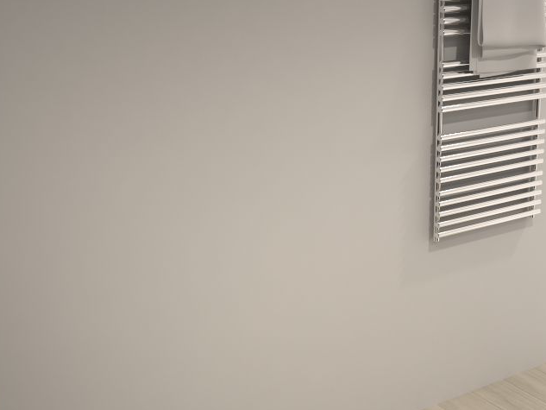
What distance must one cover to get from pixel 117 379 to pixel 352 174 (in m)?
0.89

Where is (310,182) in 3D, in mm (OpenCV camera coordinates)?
(108, -66, 2228)

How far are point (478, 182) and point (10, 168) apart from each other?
4.91ft

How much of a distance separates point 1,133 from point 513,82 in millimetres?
1666

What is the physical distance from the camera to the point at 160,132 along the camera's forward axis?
1950 millimetres

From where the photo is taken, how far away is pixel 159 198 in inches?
78.4

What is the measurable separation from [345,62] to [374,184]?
0.40 metres

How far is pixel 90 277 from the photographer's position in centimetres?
195

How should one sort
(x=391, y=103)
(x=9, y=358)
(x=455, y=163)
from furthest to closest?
1. (x=455, y=163)
2. (x=391, y=103)
3. (x=9, y=358)

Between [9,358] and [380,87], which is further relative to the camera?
[380,87]

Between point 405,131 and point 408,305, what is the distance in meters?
0.58

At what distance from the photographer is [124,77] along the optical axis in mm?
1867

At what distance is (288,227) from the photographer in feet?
7.30

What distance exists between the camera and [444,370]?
2706mm

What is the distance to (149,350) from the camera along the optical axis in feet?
6.84

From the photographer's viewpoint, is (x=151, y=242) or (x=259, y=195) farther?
(x=259, y=195)

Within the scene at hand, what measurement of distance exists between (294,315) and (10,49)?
1124mm

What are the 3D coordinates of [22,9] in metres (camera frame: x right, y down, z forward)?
(-0.57, -0.45, 1.71)

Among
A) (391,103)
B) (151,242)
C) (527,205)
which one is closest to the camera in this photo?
(151,242)

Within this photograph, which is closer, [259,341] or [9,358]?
[9,358]

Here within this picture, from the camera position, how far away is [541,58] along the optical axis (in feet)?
8.42

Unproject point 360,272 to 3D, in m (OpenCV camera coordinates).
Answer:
(0.27, 0.21, 2.41)

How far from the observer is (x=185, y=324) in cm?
213
